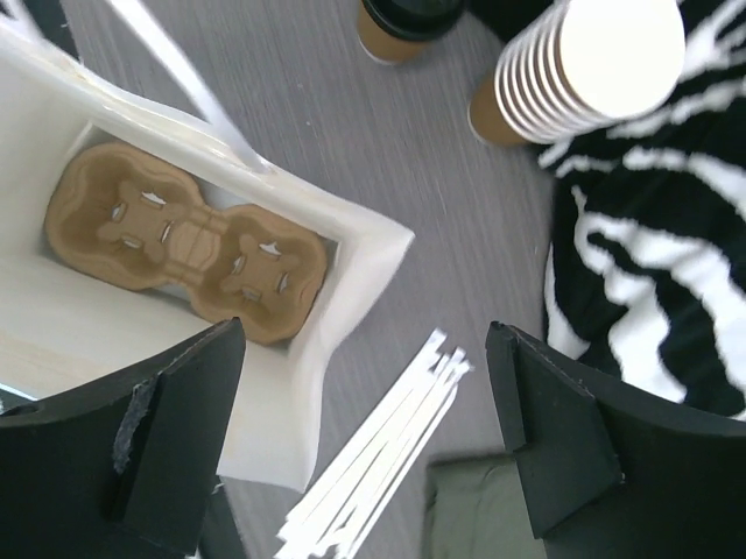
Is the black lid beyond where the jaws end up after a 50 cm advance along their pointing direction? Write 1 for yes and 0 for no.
0
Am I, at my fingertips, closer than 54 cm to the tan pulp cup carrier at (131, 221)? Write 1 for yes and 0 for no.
1
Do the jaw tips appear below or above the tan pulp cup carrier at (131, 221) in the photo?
below
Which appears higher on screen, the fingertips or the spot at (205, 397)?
the fingertips
